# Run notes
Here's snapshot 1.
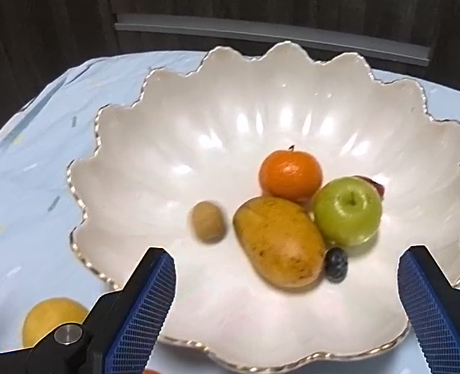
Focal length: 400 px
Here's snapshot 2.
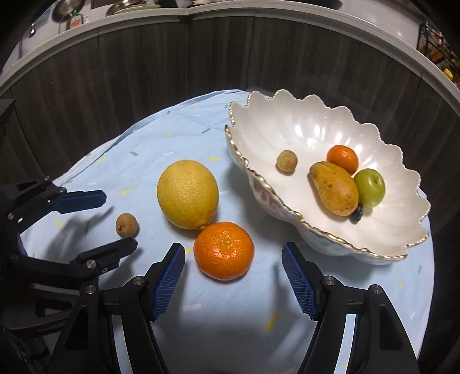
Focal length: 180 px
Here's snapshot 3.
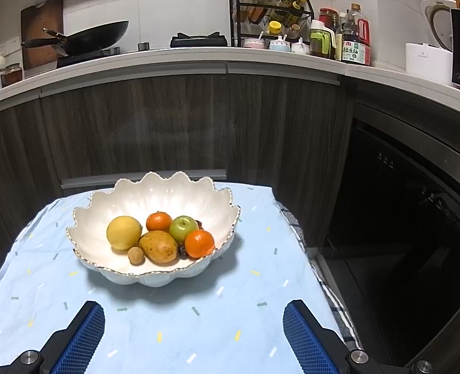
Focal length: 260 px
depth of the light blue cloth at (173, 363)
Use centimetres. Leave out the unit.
23.7
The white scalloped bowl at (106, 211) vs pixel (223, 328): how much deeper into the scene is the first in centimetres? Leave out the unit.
16.7
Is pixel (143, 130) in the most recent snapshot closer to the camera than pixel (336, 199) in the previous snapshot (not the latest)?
no
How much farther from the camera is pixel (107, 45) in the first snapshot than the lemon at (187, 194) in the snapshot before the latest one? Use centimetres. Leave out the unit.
64.0
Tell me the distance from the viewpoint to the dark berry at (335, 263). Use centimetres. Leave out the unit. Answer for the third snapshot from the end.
25.4
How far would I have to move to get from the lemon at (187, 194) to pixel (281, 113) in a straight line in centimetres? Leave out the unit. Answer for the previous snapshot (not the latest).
21.1
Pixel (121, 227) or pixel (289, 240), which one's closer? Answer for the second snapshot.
pixel (121, 227)
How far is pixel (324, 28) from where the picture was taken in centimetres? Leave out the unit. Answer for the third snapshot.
86.2
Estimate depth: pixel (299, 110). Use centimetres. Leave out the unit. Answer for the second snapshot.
25.6
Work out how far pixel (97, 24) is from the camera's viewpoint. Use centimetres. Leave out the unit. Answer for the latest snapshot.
98.6
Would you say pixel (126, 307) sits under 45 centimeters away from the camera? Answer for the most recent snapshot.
yes
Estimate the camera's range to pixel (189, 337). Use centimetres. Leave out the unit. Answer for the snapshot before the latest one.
9.9
